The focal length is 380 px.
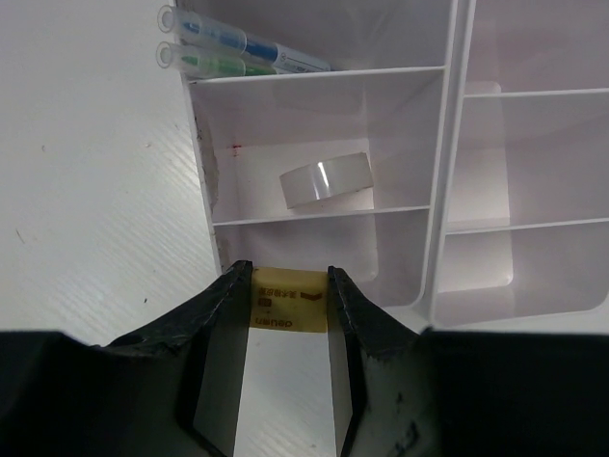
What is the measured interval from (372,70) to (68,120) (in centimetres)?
20.3

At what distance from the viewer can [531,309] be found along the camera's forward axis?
0.197 metres

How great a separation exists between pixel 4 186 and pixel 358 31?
23.2cm

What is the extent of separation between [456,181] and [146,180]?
202mm

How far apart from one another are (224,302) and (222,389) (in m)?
0.022

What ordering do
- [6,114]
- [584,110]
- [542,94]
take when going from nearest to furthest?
[542,94] → [584,110] → [6,114]

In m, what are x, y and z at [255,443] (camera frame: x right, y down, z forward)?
(-0.032, 0.142, 0.247)

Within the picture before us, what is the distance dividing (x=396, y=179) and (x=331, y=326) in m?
0.105

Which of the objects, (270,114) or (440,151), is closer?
(440,151)

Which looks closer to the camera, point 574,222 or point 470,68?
point 574,222

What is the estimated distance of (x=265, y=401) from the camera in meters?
0.247

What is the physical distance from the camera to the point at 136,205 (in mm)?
241

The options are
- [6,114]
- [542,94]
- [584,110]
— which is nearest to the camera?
[542,94]

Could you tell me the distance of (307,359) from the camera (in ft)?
0.816

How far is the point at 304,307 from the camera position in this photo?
0.143 meters

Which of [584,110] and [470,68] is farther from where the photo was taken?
[470,68]

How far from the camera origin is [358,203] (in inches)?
9.74

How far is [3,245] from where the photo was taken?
23.6 centimetres

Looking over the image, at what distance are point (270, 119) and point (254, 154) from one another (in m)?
0.060

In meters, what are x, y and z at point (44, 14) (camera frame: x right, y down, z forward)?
(-0.163, -0.134, 0.236)

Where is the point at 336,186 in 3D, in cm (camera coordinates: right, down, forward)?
(1.7, -2.2, 20.2)

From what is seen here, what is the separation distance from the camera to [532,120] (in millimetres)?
179

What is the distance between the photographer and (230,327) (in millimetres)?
107
